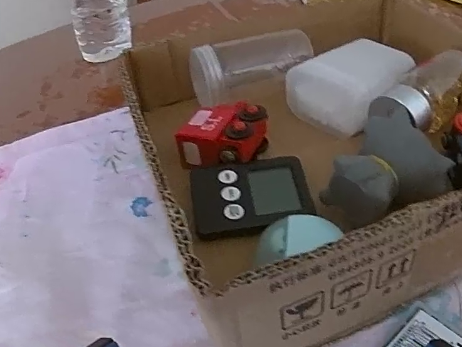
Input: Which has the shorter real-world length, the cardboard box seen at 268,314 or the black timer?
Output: black timer
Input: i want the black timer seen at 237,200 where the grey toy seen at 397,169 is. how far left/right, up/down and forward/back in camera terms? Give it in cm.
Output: right by 8.8 / up by 1.6 / back by 2.2
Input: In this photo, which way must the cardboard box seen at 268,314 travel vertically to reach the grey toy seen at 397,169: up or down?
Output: up
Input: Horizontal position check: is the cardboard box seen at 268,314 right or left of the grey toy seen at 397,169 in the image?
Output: left
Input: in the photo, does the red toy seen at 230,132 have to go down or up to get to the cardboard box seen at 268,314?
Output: down
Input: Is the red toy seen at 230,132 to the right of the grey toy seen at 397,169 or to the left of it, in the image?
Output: left
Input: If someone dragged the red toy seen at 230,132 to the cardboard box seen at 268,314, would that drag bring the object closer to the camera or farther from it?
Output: closer
